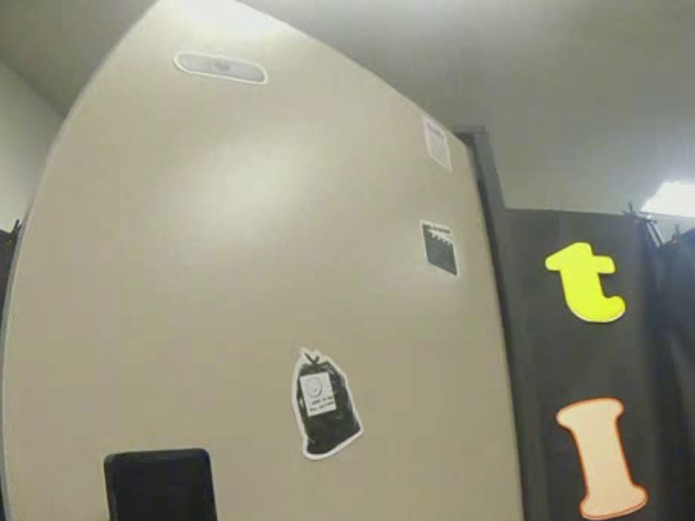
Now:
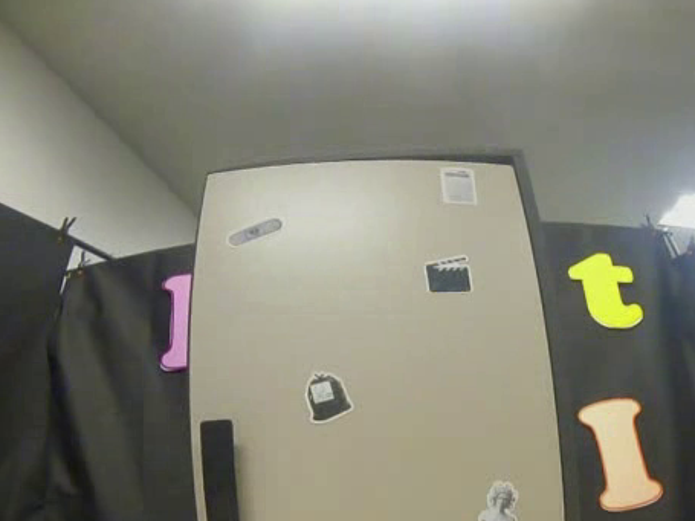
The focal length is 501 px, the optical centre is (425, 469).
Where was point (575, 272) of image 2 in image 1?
[552, 263]
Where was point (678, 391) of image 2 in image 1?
[663, 391]
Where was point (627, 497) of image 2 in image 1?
[609, 505]
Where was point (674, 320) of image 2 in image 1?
[658, 313]
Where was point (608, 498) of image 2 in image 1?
[589, 506]
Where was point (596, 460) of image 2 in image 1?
[576, 465]
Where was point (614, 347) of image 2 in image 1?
[595, 343]
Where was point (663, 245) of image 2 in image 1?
[647, 233]
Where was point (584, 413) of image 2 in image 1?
[562, 414]
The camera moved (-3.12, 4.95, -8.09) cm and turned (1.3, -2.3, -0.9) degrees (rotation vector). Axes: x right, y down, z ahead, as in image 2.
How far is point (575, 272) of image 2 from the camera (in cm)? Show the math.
Same point in image 1: (552, 263)
Lens distortion: too large to triangulate
Estimated depth ~ 159.0 cm
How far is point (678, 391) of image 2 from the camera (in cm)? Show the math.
Same point in image 1: (663, 391)
Lens distortion: too large to triangulate
Estimated depth ~ 144.6 cm
